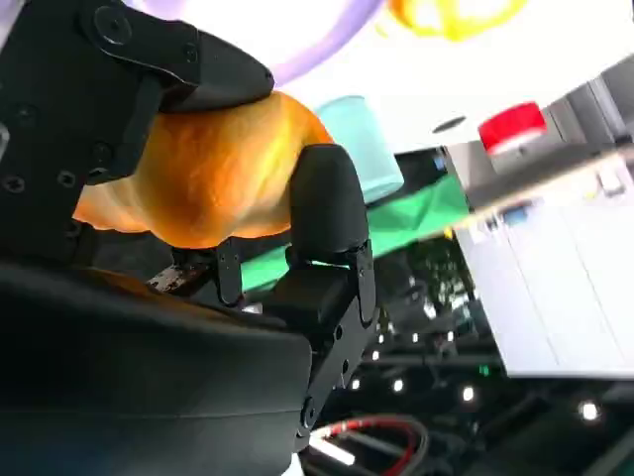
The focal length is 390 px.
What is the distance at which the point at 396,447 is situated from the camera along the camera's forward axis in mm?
4622

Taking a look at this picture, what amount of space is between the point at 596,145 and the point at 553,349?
1355mm

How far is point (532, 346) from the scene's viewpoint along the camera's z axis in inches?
98.59

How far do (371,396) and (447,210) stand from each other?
4909mm

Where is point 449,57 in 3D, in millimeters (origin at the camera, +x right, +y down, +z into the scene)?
(126, -176, 367)

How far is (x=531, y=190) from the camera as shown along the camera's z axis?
1.76m

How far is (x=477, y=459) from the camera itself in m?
3.87

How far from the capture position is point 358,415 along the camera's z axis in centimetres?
546.8

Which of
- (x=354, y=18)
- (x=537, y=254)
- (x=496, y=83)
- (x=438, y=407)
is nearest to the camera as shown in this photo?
(x=354, y=18)

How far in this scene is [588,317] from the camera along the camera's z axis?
2083mm

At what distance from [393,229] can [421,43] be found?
0.73 metres

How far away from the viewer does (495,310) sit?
8.752 feet

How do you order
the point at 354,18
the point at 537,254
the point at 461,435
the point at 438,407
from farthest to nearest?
1. the point at 438,407
2. the point at 461,435
3. the point at 537,254
4. the point at 354,18

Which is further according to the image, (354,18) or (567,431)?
(567,431)

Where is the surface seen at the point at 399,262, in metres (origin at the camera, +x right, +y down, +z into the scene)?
(0.505, 0.126, 2.389)

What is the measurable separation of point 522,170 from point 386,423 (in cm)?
436.5

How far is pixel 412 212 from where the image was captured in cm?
104.7

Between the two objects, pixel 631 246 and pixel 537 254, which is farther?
pixel 537 254

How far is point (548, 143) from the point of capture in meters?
1.66

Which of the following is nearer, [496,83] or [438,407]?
[496,83]

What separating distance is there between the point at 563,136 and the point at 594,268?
2.505 feet

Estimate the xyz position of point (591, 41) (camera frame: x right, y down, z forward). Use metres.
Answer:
(0.309, -0.227, 0.433)

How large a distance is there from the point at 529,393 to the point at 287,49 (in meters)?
5.20
